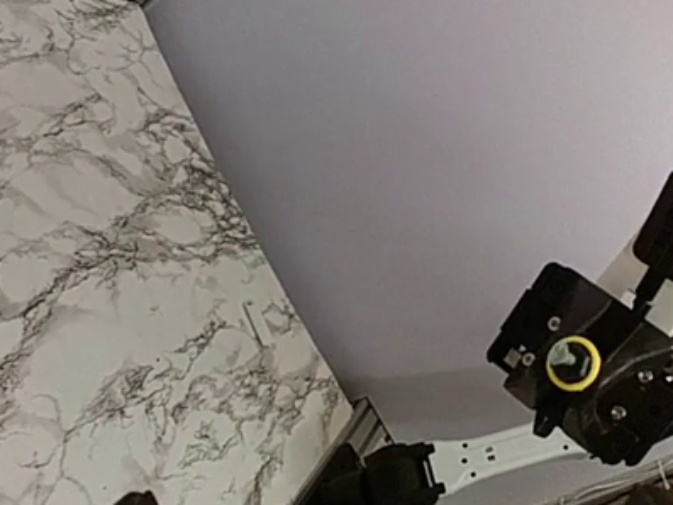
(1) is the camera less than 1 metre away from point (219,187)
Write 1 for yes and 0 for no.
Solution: 1
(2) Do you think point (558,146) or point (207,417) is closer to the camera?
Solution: point (207,417)
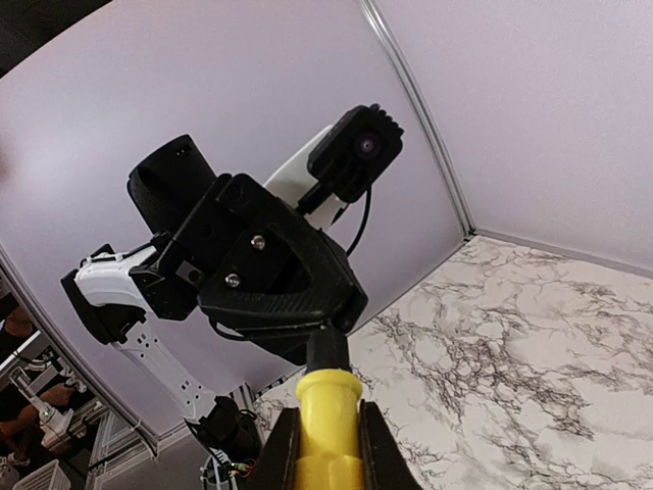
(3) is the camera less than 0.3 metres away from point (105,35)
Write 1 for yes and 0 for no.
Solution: 0
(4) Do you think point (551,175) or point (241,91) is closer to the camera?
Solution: point (551,175)
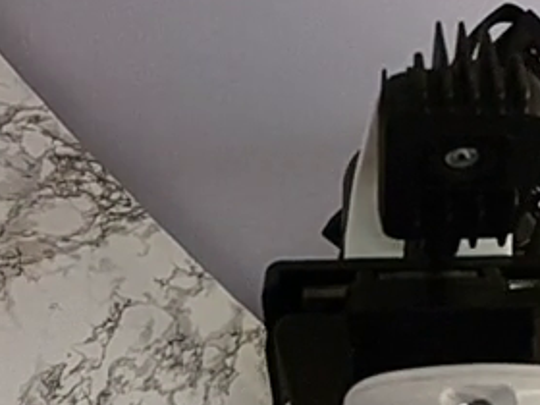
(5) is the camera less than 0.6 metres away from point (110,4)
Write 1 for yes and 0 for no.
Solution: 0
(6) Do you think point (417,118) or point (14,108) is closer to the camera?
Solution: point (417,118)
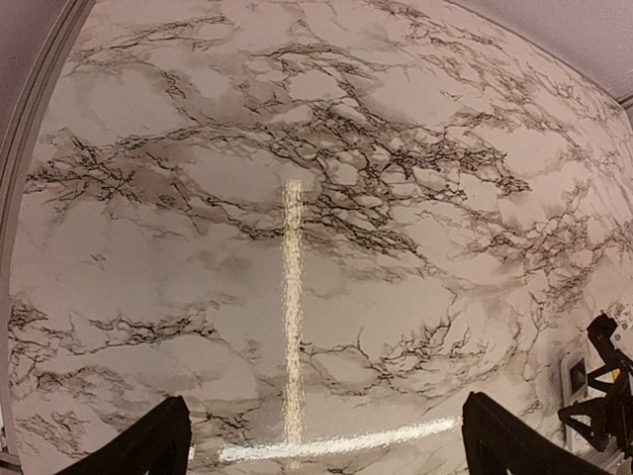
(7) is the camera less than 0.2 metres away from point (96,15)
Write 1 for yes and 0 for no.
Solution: 0
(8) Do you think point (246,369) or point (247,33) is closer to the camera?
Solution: point (246,369)
